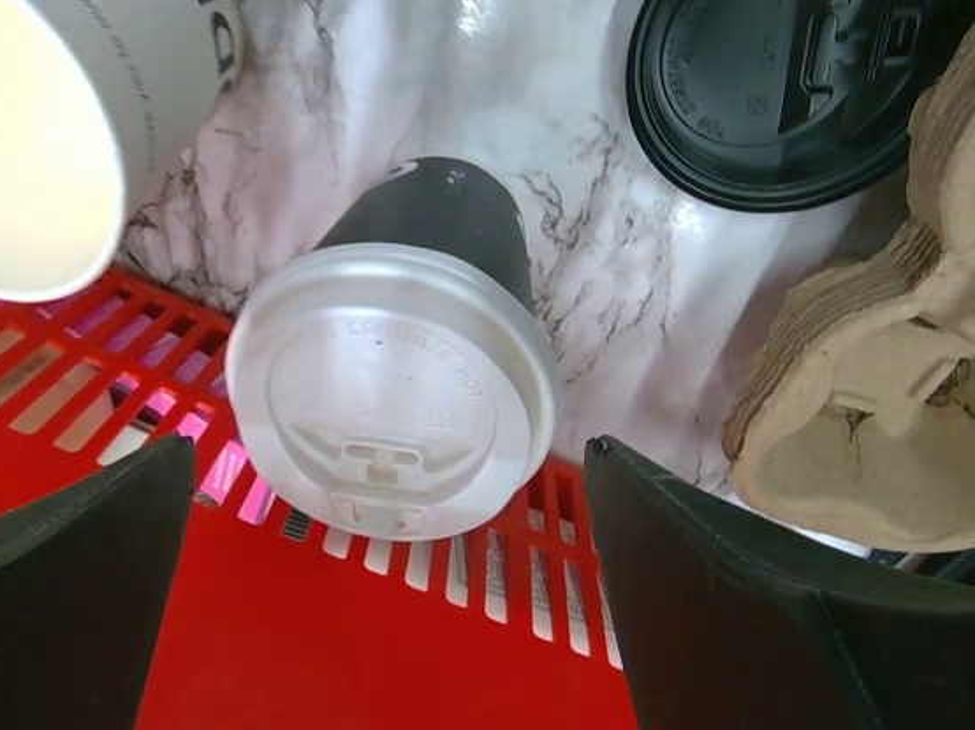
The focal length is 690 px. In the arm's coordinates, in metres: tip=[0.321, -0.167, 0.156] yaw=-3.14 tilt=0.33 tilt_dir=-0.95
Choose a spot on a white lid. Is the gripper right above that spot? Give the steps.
White lid: at (395, 387)
Going straight down, the gripper lands at: (409, 382)
Error right in the picture ≈ -0.003 m
Error up in the picture ≈ -0.002 m
Picture right, in the arm's axes = (cos(yaw), sin(yaw)) = (cos(-3.14), sin(-3.14)) = (-1.000, -0.002)
Picture up, in the arm's axes = (-sin(yaw), cos(yaw)) = (0.002, -1.000)
Move = error right × picture right + error up × picture up = -0.003 × (-1.000, -0.002) + (-0.002) × (0.002, -1.000) = (0.003, 0.002) m
Goal = tip + move = (0.321, -0.167) + (0.003, 0.002) = (0.324, -0.165) m
Distance to move = √(0.003² + 0.002²) = 0.004 m
Lined up (within 0.02 m)? 0.004 < 0.02, so yes
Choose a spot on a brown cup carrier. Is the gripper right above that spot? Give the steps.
Brown cup carrier: at (847, 440)
Going straight down, the gripper lands at: (409, 382)
Error right in the picture ≈ 0.151 m
Error up in the picture ≈ -0.072 m
Picture right, in the arm's axes = (cos(yaw), sin(yaw)) = (cos(-3.14), sin(-3.14)) = (-1.000, -0.002)
Picture up, in the arm's axes = (-sin(yaw), cos(yaw)) = (0.002, -1.000)
Move = error right × picture right + error up × picture up = 0.151 × (-1.000, -0.002) + (-0.072) × (0.002, -1.000) = (-0.151, 0.072) m
Goal = tip + move = (0.321, -0.167) + (-0.151, 0.072) = (0.170, -0.095) m
Distance to move = √((-0.151)² + 0.072²) = 0.167 m
Lined up (within 0.02 m)? 0.167 ≥ 0.02, so no
